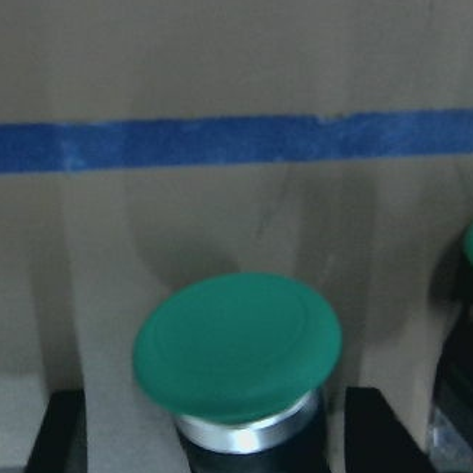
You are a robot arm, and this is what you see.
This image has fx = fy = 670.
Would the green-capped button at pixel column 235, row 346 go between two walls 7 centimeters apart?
Yes.
